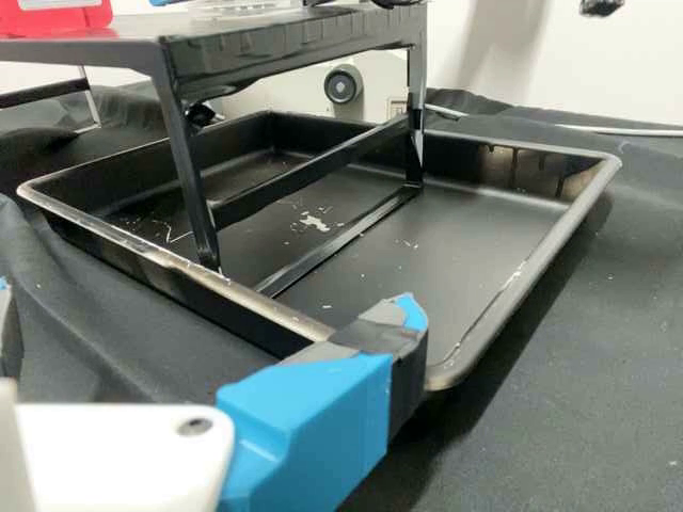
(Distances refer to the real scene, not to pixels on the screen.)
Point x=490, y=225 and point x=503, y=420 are 17.7 centimeters apart.
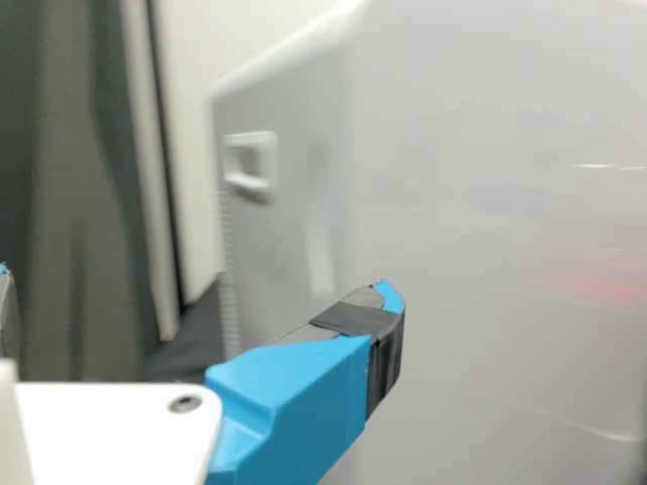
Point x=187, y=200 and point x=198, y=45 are 44.7 centimeters apart.
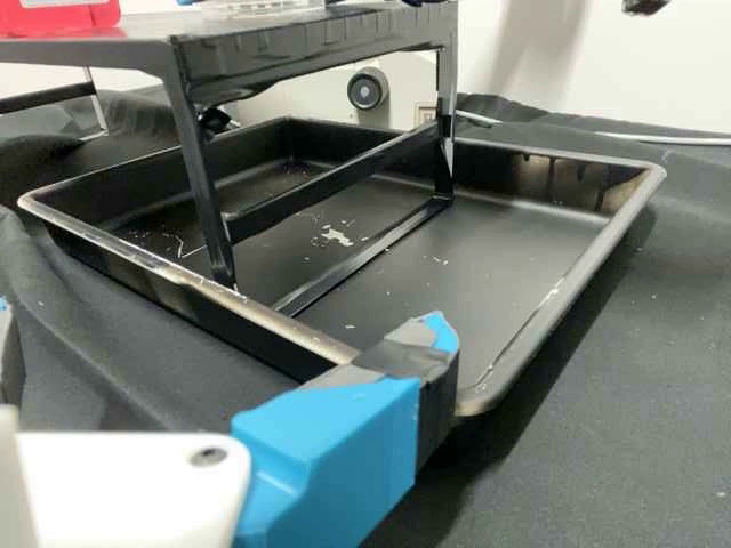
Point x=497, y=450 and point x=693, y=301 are 15.7 centimeters apart.
